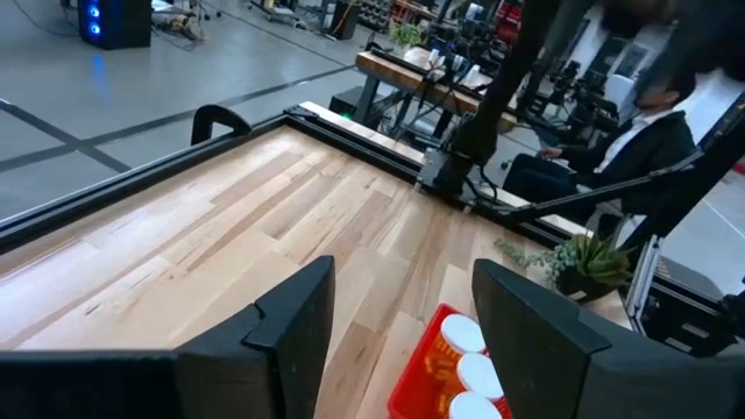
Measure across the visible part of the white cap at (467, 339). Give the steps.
Actual size ≈ 4.4 cm
Opposite edges: (446, 318), (480, 351)
Size in the image = √((480 − 446)² + (351 − 318)²) = 47 px
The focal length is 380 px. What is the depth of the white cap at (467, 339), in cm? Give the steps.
Distance from the camera = focal length × actual size / size in the image = 380 × 4.4 / 47 = 35.6 cm
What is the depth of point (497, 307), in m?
0.092
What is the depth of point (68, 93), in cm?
230.2
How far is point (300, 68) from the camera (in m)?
4.303
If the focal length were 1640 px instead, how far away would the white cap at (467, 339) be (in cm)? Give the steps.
Distance from the camera = focal length × actual size / size in the image = 1640 × 4.4 / 47 = 153.5 cm
